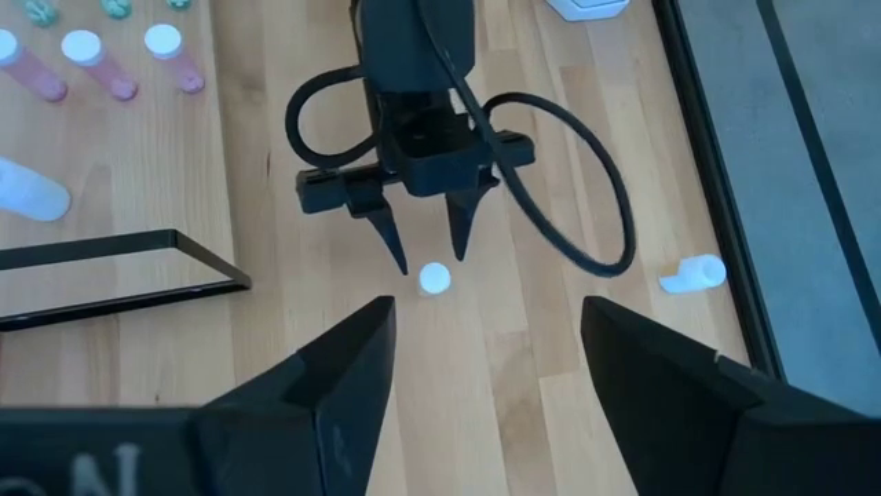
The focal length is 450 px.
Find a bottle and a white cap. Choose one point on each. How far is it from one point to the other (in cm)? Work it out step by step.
Bottle: pixel (35, 197), depth ~ 33.1 cm
White cap: pixel (163, 40), depth ~ 34.5 cm
Offset in the image plane ~ 15.3 cm
Depth offset = 34.5 - 33.1 = 1.4 cm
Total distance = sqrt(offset in the image plane**2 + depth offset**2) = sqrt(15.3**2 + 1.4**2) = 15.4 cm
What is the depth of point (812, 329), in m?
1.426
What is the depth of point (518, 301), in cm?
45.5
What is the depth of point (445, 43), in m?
0.230
